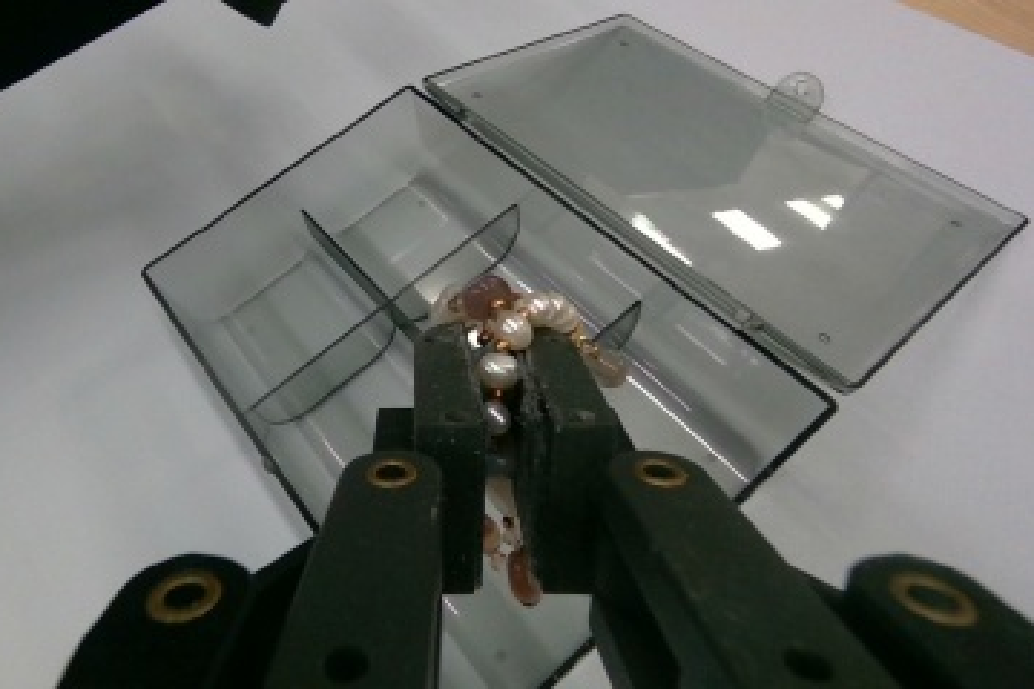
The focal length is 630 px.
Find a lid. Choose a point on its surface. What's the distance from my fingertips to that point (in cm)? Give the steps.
Where the fingertips would meet: pixel (487, 380), depth ≈ 11.2 cm
Lid: pixel (822, 239), depth ≈ 22.6 cm
Ahead = object depth − fingertip depth = 22.6 − 11.2 = 11.4 cm
Right of the fingertips ≈ 13.1 cm
Down from the fingertips ≈ -4.4 cm
Total distance = √(ahead² + right² + down²) = √(11.4² + 13.1² + (-4.4)²) = 17.9 cm
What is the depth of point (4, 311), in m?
0.28
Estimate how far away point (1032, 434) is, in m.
0.18
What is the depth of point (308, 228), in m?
0.25
